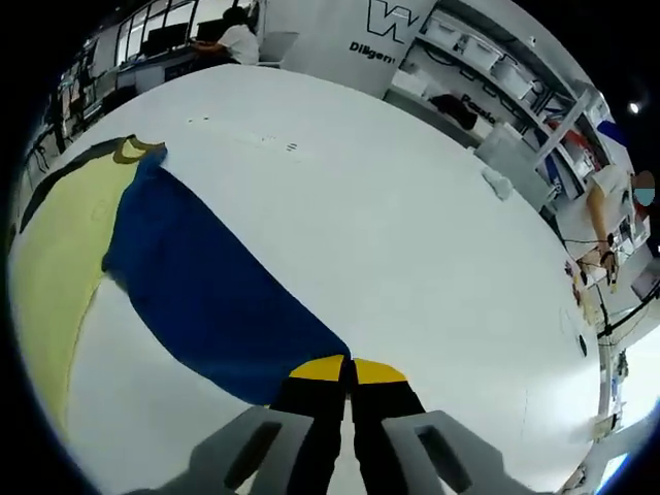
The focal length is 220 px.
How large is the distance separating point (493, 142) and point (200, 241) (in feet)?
6.576

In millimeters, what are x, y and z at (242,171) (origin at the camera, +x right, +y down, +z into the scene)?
(-127, -110, 245)

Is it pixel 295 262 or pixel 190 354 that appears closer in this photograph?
pixel 190 354

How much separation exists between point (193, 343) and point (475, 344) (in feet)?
0.963

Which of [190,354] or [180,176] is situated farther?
[180,176]

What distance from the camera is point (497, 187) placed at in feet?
1.689

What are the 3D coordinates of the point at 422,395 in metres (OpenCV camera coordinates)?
(0.077, 0.132, 0.167)

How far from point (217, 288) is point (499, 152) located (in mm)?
1067

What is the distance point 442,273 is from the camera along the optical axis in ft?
0.845

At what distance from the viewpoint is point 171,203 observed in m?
0.175

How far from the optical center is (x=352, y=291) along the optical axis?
0.205 metres

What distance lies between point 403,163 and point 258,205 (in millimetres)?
295

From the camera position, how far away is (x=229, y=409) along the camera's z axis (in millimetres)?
117

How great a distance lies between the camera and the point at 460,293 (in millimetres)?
250

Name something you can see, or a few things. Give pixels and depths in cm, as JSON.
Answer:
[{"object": "blue sleeve", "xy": [201, 289], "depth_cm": 14.1}]

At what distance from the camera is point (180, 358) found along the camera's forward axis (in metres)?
0.120

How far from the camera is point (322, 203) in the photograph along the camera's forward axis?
0.254 m

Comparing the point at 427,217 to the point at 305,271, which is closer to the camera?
the point at 305,271
